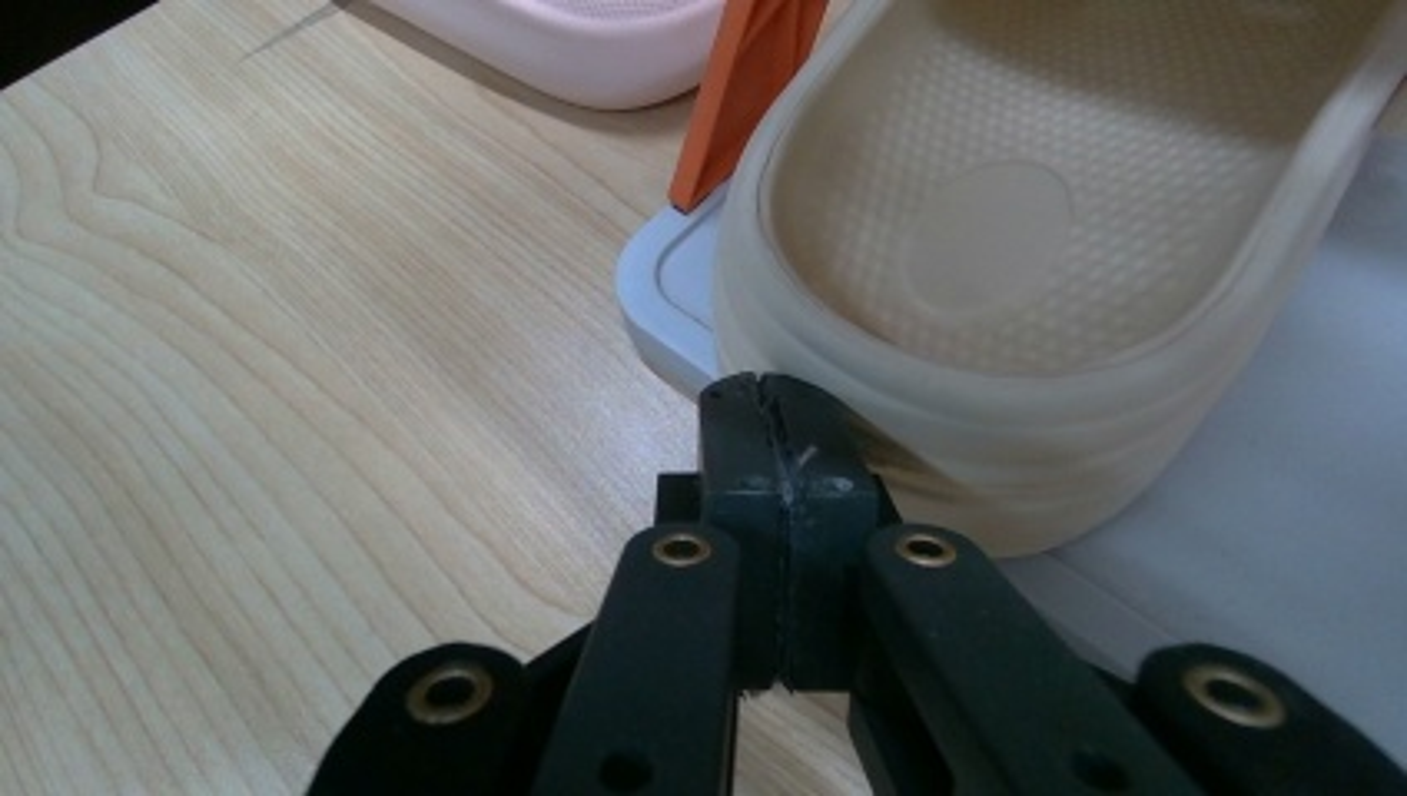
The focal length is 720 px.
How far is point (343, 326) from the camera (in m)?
0.186
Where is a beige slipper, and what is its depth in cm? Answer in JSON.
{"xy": [1063, 213], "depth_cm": 12.5}
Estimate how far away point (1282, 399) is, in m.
0.134
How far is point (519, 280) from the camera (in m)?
0.187
